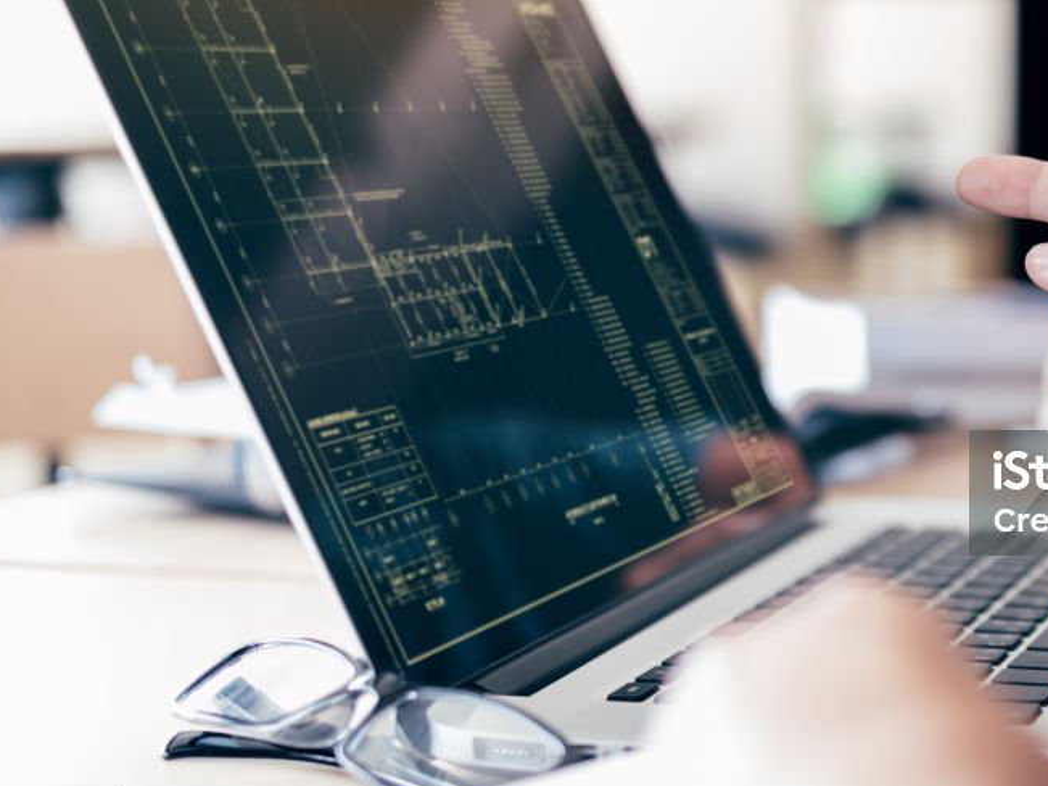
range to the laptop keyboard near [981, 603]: 75.0 centimetres
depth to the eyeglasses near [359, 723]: 62.8 centimetres
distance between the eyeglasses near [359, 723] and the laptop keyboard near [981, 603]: 20.6 centimetres
